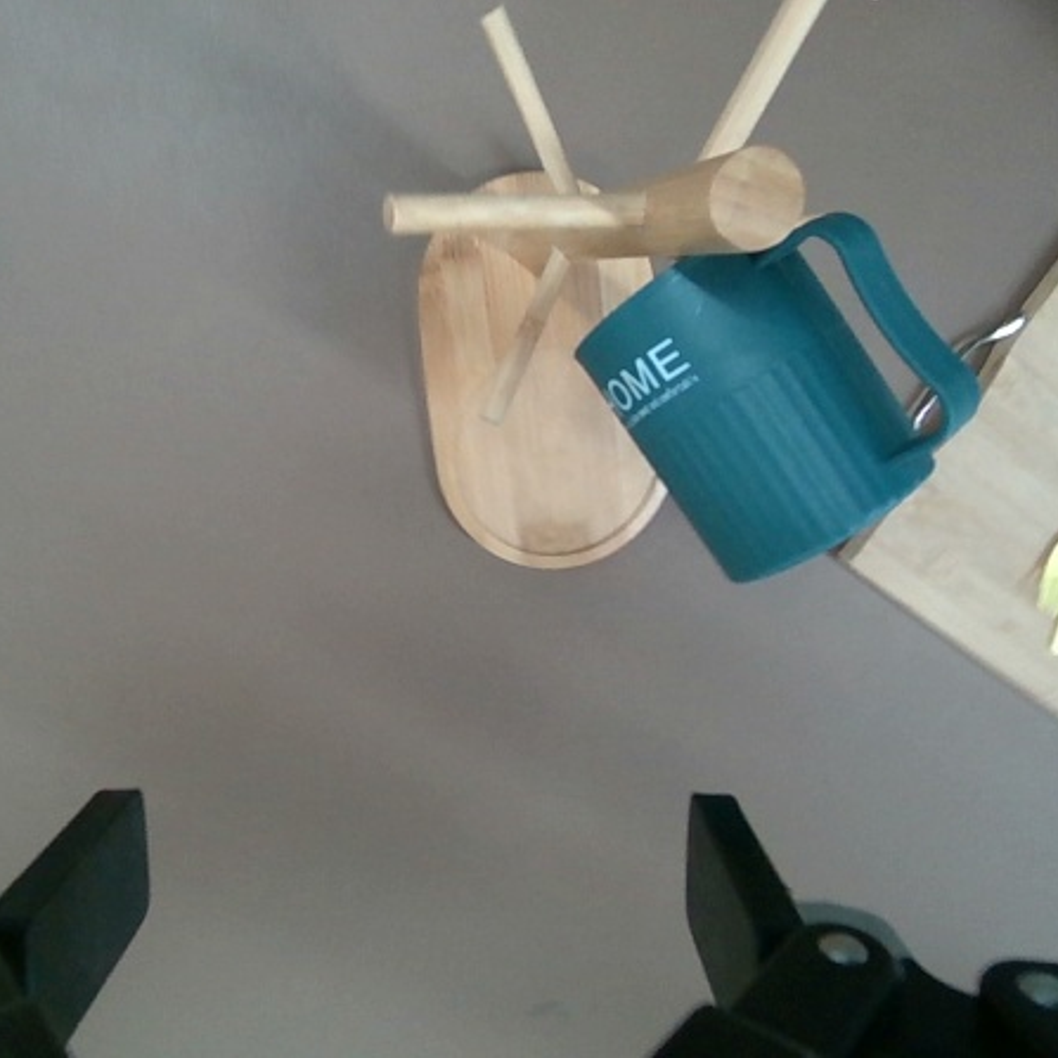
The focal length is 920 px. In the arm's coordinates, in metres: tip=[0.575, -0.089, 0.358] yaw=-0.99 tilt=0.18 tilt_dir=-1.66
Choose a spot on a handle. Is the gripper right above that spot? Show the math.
Handle: at (910, 334)
Spot straight below the gripper: (363, 485)
Offset right in the image ≈ 0.149 m
Offset up in the image ≈ 0.085 m
Image right, in the arm's axes = (cos(yaw), sin(yaw)) = (cos(-0.99), sin(-0.99)) = (0.549, -0.836)
Image up, in the arm's axes = (-sin(yaw), cos(yaw)) = (0.836, 0.549)
Move = offset right × image right + offset up × image up = 0.149 × (0.549, -0.836) + 0.085 × (0.836, 0.549) = (0.153, -0.078) m
Goal = tip + move = (0.575, -0.089) + (0.153, -0.078) = (0.728, -0.167) m
Length of the move = √(0.153² + (-0.078)²) = 0.172 m
Lined up (within 0.02 m)? 0.172 ≥ 0.02, so no
